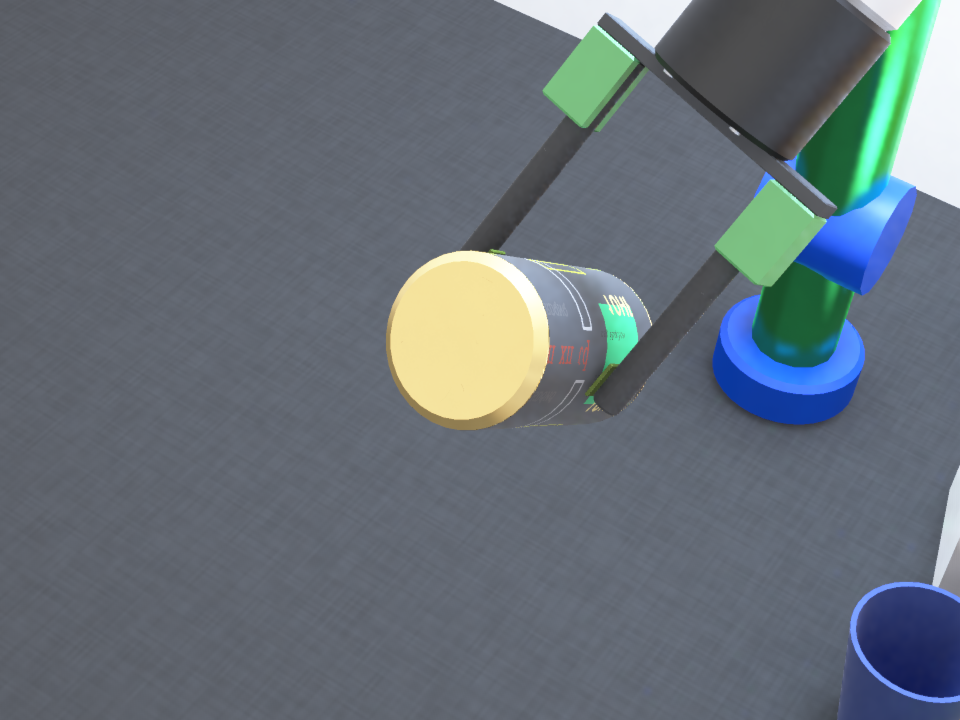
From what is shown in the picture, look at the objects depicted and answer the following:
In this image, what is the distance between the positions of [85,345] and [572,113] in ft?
1.751

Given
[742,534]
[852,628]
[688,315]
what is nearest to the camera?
[688,315]

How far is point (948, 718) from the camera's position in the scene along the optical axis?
0.945 m

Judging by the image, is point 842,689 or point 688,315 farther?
point 842,689

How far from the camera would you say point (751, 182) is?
1342 mm

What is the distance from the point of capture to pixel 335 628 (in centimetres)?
102.1

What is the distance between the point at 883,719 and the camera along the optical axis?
0.954 metres

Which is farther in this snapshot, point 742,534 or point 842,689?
point 742,534

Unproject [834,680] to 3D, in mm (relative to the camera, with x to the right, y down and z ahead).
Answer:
(197, 178, 1028)

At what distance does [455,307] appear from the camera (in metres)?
0.676

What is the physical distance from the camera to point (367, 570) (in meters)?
1.052

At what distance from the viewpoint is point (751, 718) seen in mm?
1005

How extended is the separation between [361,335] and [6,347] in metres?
0.222

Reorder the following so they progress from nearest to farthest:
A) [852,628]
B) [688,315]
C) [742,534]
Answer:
[688,315], [852,628], [742,534]

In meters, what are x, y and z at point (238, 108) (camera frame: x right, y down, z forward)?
(-0.176, -0.183, 1.345)

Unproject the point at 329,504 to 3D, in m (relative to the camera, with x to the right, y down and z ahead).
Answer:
(-0.088, 0.085, 1.084)

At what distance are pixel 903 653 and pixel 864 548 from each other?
105mm

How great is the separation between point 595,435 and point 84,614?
1.084ft

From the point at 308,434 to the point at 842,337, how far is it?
0.345 meters

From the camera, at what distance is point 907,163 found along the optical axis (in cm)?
171.4

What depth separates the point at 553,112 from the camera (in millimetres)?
1379

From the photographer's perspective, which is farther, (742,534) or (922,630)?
(742,534)

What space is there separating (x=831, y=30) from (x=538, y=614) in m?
0.474
